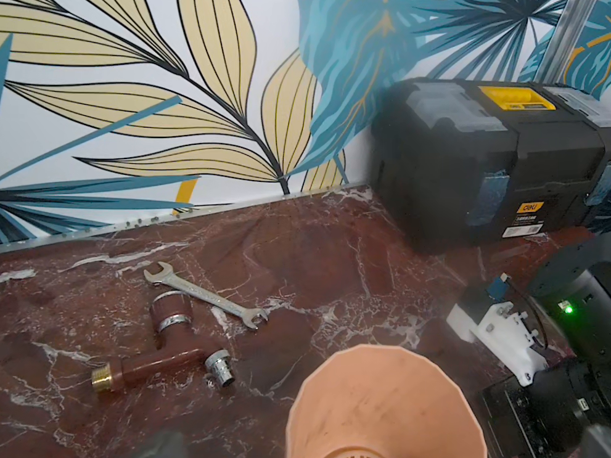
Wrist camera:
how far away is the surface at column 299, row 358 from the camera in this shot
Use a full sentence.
In this image, the depth of the surface at column 299, row 358 is roughly 45.4 cm.

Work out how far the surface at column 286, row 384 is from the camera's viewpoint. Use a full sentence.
The camera is separated from the surface at column 286, row 384 by 43.3 cm.

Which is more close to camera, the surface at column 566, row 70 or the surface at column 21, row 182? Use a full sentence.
In the comparison between the surface at column 566, row 70 and the surface at column 21, row 182, the closer to the camera is the surface at column 21, row 182.

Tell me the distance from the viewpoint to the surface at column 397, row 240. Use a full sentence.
The surface at column 397, row 240 has a depth from the camera of 60.5 cm.

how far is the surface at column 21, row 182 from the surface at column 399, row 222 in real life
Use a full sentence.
The 3D distance between the surface at column 399, row 222 and the surface at column 21, row 182 comes to 46.3 cm.

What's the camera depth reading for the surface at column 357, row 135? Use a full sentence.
The depth at the surface at column 357, row 135 is 67.3 cm.

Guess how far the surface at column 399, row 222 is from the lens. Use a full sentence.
Relative to the camera, the surface at column 399, row 222 sits at a depth of 61.6 cm.

